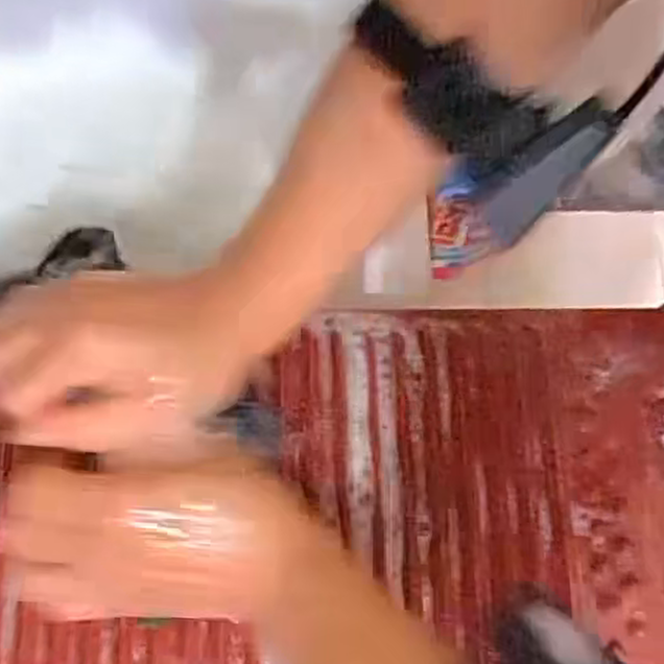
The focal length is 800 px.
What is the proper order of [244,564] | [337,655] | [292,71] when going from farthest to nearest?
1. [292,71]
2. [244,564]
3. [337,655]

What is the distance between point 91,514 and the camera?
334 millimetres

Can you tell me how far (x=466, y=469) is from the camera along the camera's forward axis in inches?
16.70

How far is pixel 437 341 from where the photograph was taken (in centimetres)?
43.9

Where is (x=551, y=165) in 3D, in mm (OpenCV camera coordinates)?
(85, -66, 324)

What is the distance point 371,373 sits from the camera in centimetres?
43.1

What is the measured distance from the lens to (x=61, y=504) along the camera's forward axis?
0.335 m

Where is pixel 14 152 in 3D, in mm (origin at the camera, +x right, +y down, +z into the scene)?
(-234, -132, 569)

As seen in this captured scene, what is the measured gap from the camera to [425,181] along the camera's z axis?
1.078 feet

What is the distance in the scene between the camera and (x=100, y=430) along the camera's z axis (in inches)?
13.54

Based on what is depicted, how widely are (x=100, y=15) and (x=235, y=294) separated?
33.1 cm

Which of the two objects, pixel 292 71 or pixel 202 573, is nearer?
pixel 202 573

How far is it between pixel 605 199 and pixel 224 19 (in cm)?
103.2

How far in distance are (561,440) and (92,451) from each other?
243 mm

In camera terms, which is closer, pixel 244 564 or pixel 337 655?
pixel 337 655

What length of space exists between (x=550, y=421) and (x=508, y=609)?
14.8 centimetres

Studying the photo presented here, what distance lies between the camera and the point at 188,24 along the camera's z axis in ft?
1.906

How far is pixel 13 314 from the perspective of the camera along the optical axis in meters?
0.358

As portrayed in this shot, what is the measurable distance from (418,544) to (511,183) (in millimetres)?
188

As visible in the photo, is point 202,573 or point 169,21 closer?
point 202,573

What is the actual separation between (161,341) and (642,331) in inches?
10.62

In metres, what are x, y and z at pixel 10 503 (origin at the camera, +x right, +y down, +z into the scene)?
(-0.139, 0.074, 0.336)

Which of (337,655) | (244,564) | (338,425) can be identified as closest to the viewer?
(337,655)
